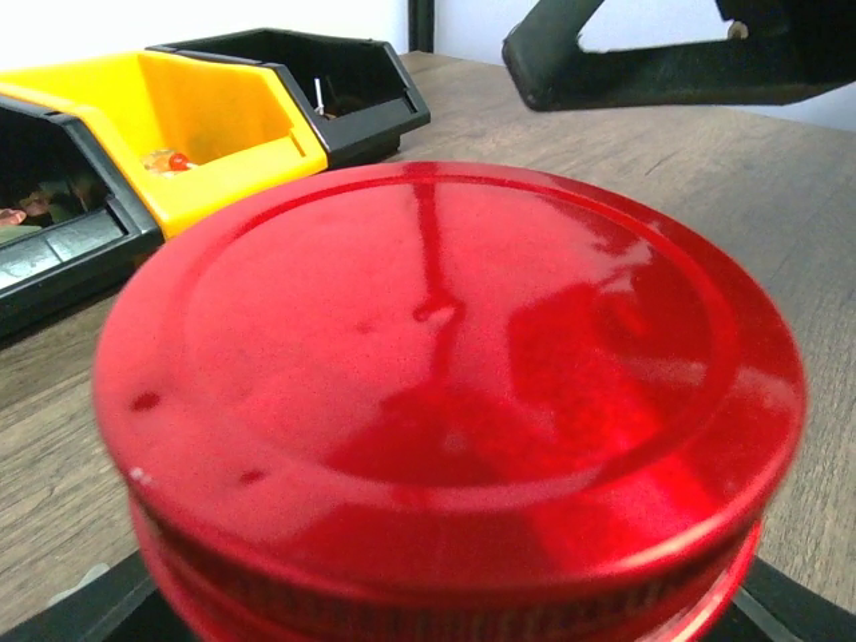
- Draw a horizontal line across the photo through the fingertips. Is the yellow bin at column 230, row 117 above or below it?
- above
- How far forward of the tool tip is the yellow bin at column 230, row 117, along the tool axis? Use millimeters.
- 312 millimeters
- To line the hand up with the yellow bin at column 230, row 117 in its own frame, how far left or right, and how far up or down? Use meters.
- 0.140 meters to the left and 0.051 meters up
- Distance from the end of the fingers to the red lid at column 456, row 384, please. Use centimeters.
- 5.8 centimeters
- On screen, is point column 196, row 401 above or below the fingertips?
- above
